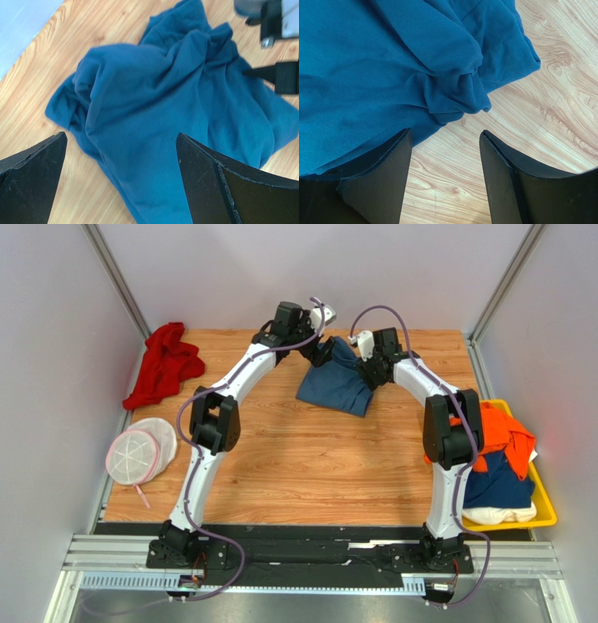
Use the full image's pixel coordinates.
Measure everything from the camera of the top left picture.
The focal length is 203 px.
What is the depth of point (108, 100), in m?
0.215
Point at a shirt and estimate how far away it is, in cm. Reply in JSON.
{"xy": [163, 107], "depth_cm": 22.7}
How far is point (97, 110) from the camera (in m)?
0.213
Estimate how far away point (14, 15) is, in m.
0.265
